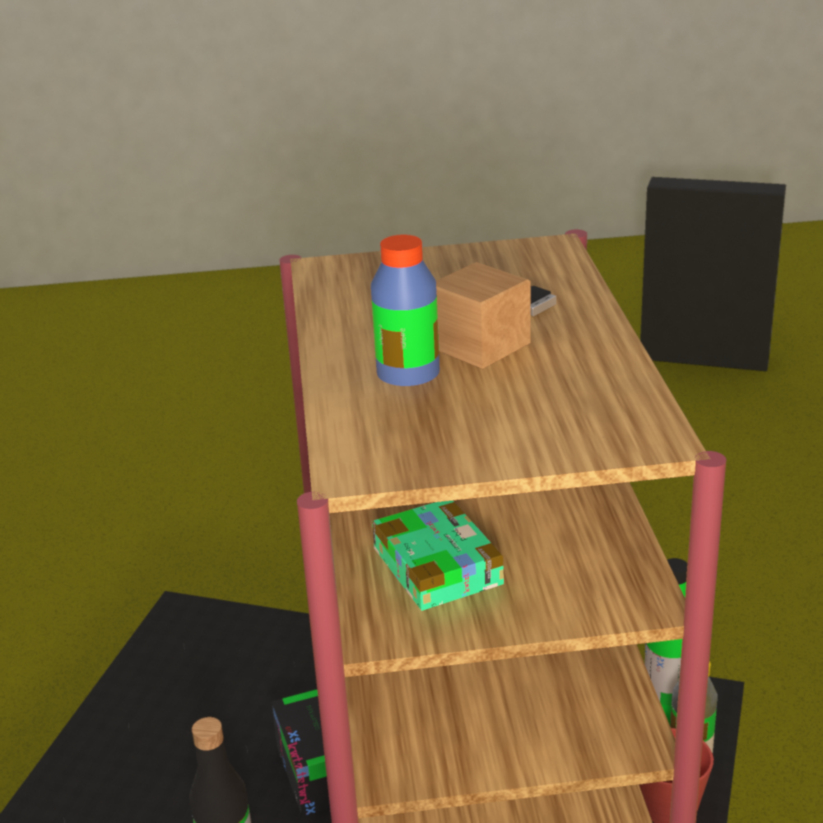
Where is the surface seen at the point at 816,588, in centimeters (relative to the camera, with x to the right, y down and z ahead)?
(88.7, 38.6, 289.1)

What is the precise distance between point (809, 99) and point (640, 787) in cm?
348.7

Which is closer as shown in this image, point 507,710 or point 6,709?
point 507,710

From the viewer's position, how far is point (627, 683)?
1096mm

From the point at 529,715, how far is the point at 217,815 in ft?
1.52

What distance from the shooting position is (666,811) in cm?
149.4

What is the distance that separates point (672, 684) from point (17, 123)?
3.32 m

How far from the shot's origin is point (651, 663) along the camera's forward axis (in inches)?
63.44

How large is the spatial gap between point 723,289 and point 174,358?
5.335 ft

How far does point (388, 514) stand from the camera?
3.545 ft

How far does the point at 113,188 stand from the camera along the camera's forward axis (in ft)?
14.38

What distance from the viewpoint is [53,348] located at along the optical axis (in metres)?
4.09

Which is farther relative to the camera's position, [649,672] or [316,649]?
[649,672]

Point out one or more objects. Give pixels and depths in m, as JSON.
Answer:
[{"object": "cube", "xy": [482, 314], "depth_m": 0.973}]

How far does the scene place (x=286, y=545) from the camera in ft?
10.25

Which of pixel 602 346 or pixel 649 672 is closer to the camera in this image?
pixel 602 346

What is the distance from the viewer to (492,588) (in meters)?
0.99

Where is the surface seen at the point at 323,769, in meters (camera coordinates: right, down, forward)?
(-0.101, 0.414, 1.528)
